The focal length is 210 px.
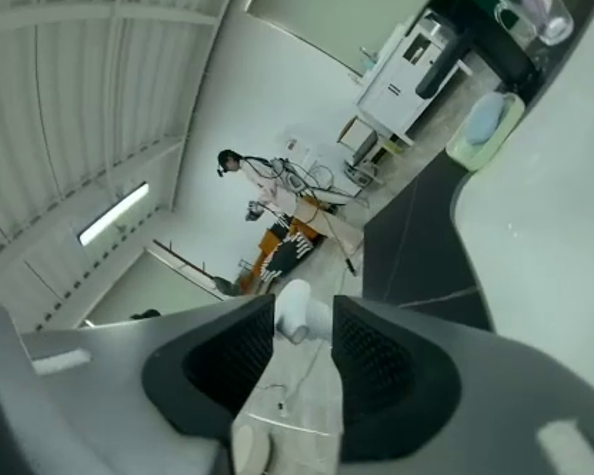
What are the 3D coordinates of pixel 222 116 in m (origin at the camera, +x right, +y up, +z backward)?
(-1.081, 1.675, -2.644)

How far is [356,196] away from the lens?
8.678ft

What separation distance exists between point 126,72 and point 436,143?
115.24 inches

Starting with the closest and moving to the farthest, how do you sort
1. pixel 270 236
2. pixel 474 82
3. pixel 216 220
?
1. pixel 474 82
2. pixel 270 236
3. pixel 216 220

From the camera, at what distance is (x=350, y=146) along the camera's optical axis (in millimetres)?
2173

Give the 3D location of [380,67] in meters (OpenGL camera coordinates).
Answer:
(0.757, 1.473, -1.465)

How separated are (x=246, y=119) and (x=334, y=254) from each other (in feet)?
6.936

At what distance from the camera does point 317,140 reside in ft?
8.530

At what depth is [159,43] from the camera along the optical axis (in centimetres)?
139.5

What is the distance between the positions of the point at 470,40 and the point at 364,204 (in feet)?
7.229

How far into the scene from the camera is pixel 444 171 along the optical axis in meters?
0.302

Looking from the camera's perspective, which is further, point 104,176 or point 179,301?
point 179,301

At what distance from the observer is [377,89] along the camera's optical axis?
1604 millimetres

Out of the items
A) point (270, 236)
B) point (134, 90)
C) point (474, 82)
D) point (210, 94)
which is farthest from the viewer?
point (270, 236)

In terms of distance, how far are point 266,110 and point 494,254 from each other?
2.891 metres

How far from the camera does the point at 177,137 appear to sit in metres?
2.819

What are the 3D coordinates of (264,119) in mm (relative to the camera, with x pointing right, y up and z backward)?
(-436, 1549, -2554)

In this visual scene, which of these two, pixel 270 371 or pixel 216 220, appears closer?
pixel 270 371

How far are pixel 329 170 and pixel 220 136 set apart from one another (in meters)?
1.716

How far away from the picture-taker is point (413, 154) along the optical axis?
5.893 ft

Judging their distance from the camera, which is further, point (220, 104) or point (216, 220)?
point (216, 220)

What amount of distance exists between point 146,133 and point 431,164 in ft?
10.340

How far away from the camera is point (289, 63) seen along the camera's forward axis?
2.021m
